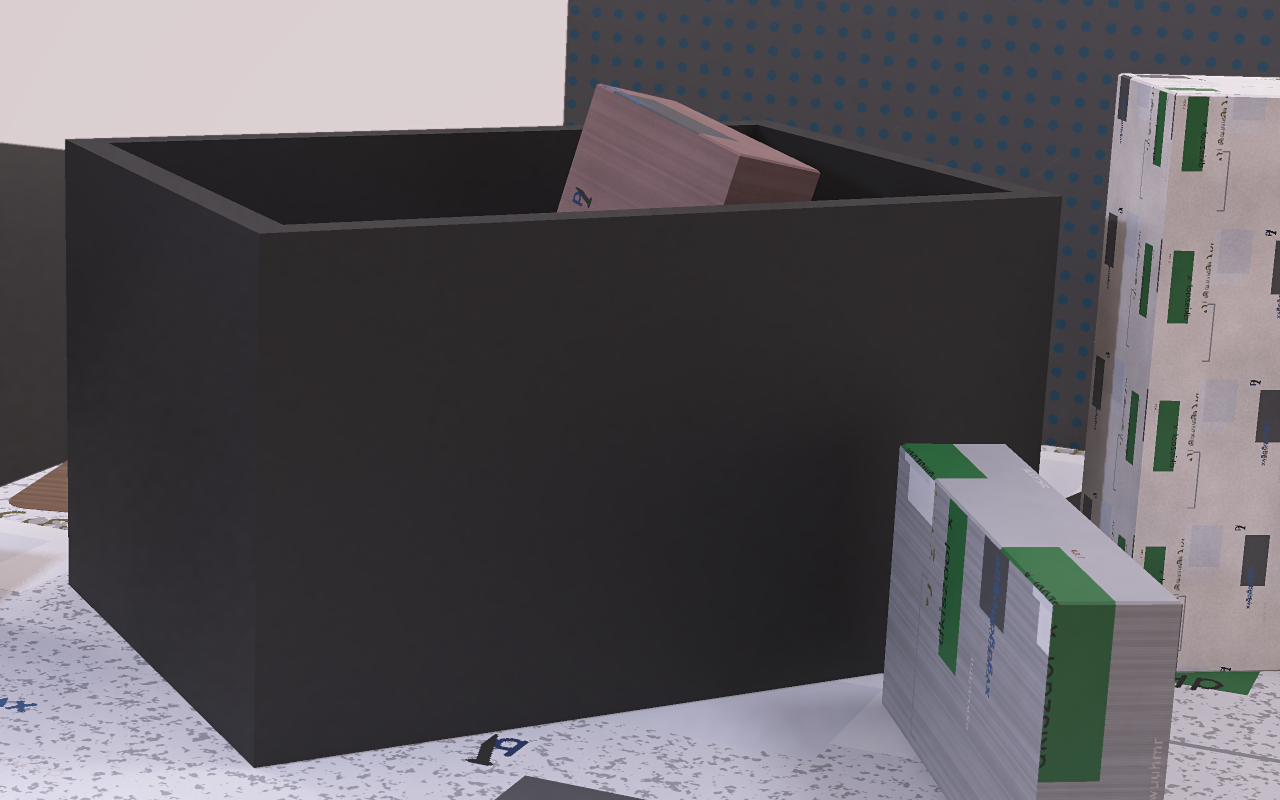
Query: How far does the camera sit from the box near (1022, 637)?
a: 726 mm b: 507 mm c: 1040 mm
Result: a
Query: Checking: how far is the box near (1022, 637) from point (988, 609)?
a: 34 mm b: 18 mm
Result: a
Query: How far off is point (1068, 555) from whoever took this picture?
a: 744 mm b: 1438 mm c: 384 mm
Result: a
Query: Distance from point (1022, 435) to point (807, 282)?
a: 114 mm b: 180 mm c: 72 mm d: 46 mm
Result: a
Query: Distance from point (259, 198) to point (1068, 555)?
a: 365 mm b: 1203 mm c: 663 mm d: 2183 mm
Result: a
Query: From this vantage point, how far off is point (807, 282)?
a: 862 mm b: 5119 mm c: 1561 mm d: 2827 mm
Result: a
Query: Find the distance between point (1204, 617) and point (1056, 298).
a: 361 mm b: 622 mm
Result: b
